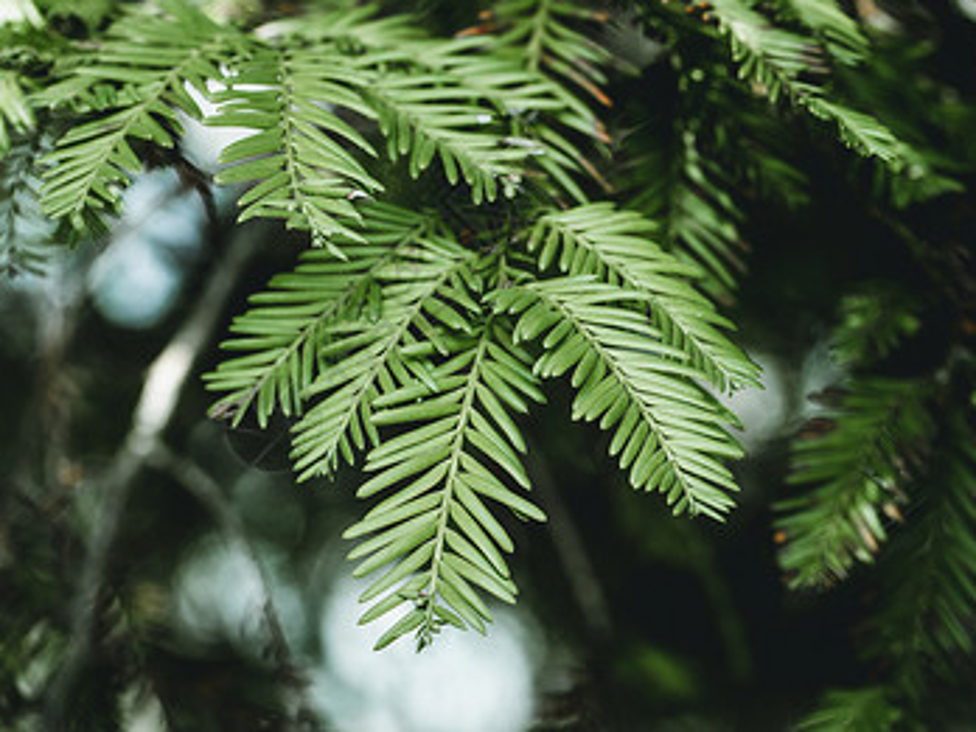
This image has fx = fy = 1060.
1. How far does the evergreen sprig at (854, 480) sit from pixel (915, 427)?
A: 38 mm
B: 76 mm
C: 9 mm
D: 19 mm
A
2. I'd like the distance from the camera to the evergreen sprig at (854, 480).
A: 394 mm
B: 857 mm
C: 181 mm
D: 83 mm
A
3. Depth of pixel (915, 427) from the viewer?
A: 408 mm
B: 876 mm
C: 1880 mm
A
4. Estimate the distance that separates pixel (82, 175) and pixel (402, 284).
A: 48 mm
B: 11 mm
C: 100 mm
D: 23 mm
C
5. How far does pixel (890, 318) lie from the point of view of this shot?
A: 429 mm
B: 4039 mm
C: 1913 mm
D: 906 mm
A
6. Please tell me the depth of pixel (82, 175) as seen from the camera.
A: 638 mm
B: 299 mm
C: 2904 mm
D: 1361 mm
B
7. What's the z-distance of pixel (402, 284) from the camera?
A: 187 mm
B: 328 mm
B
